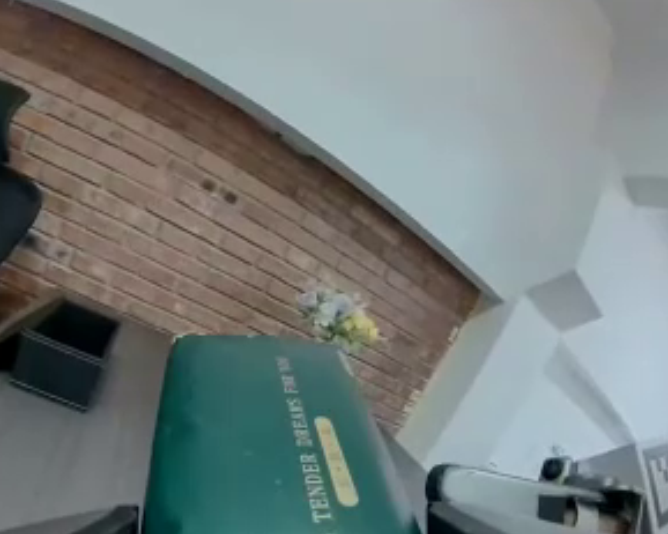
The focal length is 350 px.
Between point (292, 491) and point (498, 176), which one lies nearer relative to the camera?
point (292, 491)

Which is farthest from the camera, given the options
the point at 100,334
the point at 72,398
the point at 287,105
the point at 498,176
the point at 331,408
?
the point at 498,176

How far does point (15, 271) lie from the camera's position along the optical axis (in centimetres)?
72.3

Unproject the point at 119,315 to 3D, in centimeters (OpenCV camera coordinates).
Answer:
(-59.5, 11.5, 85.1)

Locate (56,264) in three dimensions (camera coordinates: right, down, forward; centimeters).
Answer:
(-74.0, -4.1, 77.7)

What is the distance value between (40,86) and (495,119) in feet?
4.490

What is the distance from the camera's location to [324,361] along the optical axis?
12.3 cm

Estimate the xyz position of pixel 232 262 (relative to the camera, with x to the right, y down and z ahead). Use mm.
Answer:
(-295, -20, 1001)

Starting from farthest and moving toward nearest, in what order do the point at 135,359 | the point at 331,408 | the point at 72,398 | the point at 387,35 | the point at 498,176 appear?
the point at 498,176 → the point at 387,35 → the point at 135,359 → the point at 72,398 → the point at 331,408

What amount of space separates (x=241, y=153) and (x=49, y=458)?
883mm

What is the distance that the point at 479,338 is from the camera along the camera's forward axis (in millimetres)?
1361

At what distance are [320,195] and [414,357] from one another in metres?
0.738

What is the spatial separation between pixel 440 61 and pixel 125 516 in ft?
4.208

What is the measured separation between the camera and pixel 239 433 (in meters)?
0.090

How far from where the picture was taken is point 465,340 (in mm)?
1406

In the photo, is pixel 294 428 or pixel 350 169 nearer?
pixel 294 428

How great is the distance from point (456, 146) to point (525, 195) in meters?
0.380

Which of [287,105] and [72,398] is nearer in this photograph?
[72,398]

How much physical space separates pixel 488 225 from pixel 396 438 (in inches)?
36.78

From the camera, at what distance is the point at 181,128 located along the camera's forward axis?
892 mm

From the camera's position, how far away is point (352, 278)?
1188 mm

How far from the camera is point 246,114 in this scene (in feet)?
3.167

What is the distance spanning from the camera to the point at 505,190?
1.235 meters
